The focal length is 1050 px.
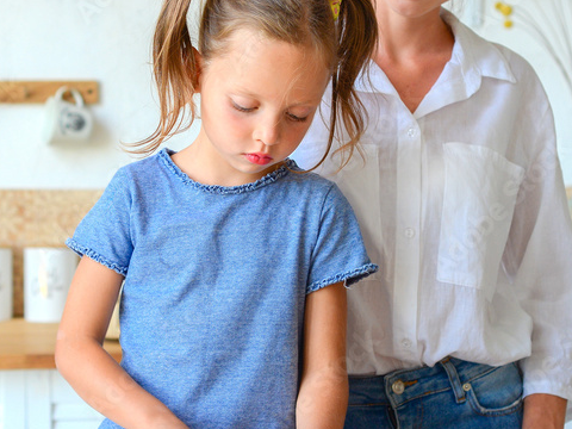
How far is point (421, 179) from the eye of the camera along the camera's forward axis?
1289 millimetres

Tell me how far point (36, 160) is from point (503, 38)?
1.19 meters

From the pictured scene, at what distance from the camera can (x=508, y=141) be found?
1.34 metres

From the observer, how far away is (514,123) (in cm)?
135

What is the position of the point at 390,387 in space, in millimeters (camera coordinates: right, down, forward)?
(123, 206, 1268)

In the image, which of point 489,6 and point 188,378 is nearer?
point 188,378

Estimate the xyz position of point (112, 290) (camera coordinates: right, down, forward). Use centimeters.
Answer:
(-19, 8, 113)

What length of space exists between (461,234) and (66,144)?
1465 millimetres

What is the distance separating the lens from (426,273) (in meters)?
1.28

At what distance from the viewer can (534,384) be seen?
134 cm

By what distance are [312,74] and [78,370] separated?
391 millimetres

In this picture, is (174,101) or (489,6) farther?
(489,6)

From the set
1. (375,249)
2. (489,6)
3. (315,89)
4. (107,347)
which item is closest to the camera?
(315,89)

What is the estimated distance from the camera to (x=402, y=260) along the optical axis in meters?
1.28

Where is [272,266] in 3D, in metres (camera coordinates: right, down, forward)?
(-0.02, 0.06, 1.14)

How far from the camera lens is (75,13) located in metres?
2.52

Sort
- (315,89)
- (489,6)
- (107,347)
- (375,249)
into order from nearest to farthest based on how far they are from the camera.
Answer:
(315,89) < (375,249) < (107,347) < (489,6)

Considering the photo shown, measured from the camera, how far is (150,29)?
253cm

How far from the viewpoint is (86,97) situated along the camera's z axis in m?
2.53

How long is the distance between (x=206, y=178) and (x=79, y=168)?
4.75 ft

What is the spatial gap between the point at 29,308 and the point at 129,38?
2.27ft

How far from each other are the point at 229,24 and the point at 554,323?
23.2 inches

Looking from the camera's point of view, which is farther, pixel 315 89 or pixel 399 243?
pixel 399 243
